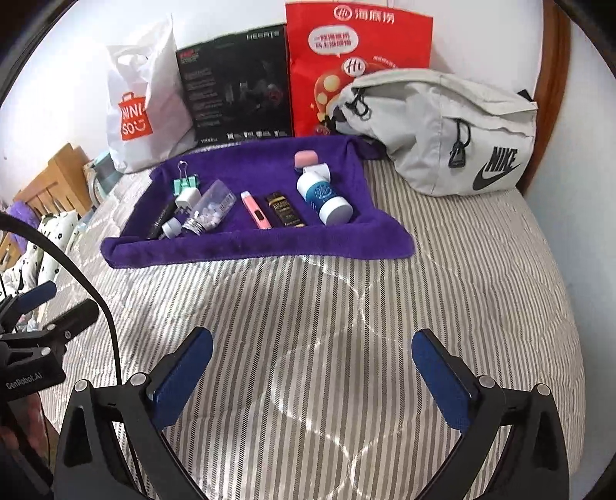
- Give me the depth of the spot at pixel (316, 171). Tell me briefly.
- Close to 29 centimeters.
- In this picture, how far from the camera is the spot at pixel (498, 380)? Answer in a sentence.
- It's about 16 centimeters away.
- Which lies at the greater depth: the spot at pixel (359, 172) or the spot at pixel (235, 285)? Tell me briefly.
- Probably the spot at pixel (359, 172).
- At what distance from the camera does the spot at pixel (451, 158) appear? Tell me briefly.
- 24 centimeters, roughly.
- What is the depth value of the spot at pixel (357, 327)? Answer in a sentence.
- I'd estimate 21 centimeters.
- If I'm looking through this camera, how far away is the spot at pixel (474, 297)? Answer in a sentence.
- The depth is 22 centimeters.
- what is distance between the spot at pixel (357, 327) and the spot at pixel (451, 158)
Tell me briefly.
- Straight line: 24 centimeters.
